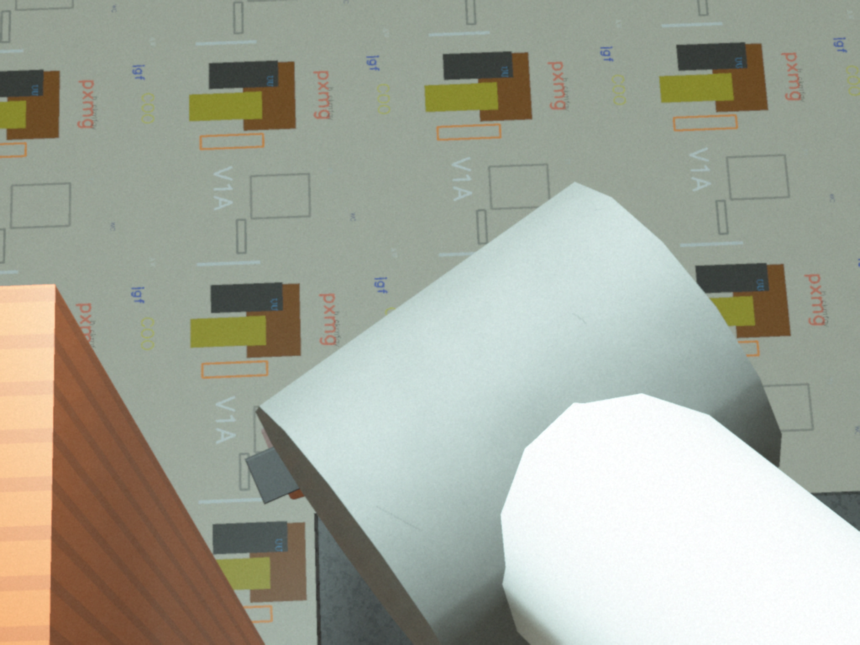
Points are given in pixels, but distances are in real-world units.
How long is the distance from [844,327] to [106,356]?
2.266 ft

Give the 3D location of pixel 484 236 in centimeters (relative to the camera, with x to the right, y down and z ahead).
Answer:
(5.2, -8.2, 186.7)

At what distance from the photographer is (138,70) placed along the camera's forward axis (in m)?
1.92

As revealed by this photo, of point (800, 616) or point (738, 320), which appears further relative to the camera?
point (738, 320)

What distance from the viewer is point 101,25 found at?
6.345 ft

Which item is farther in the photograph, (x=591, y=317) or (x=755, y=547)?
(x=591, y=317)

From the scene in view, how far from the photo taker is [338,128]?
1901 mm

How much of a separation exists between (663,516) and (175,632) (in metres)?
0.46

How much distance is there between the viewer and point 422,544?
0.45 meters

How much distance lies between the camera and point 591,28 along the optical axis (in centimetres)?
193.2

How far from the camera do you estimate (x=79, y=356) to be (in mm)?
632

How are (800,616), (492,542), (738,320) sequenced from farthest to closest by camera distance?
(738,320)
(492,542)
(800,616)

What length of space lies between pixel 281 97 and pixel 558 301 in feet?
4.83

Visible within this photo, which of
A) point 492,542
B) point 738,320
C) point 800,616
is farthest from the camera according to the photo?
point 738,320

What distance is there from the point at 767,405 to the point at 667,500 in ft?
0.18

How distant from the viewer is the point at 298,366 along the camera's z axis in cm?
183.0

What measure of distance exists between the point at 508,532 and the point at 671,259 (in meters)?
0.08

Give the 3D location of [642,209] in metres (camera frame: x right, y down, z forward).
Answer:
(0.203, -0.108, 1.875)

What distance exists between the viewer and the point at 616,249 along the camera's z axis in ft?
1.54

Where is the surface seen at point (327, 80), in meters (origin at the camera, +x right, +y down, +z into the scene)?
(-0.100, -0.236, 1.916)

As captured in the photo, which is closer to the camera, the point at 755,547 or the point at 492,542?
the point at 755,547

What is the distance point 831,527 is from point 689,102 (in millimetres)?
1512

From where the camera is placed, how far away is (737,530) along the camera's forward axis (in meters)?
0.42
